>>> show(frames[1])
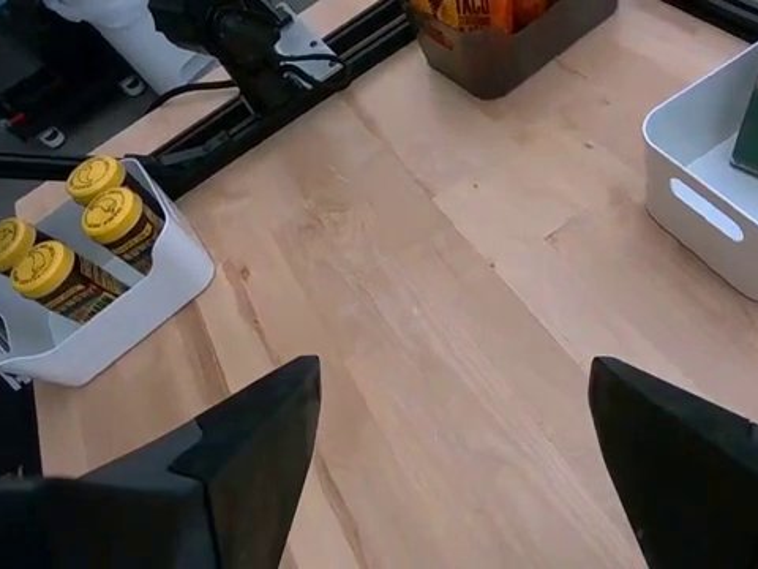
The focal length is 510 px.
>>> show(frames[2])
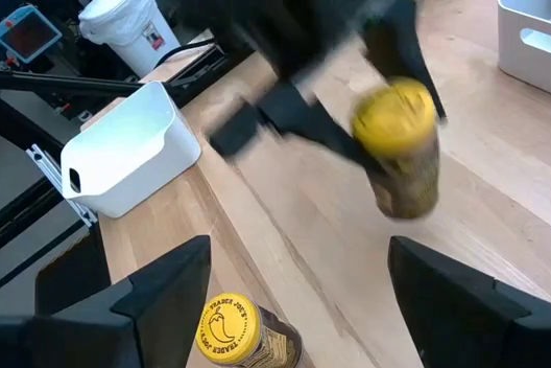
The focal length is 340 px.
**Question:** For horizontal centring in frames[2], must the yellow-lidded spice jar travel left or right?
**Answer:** left

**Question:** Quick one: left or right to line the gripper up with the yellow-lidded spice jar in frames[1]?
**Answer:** left

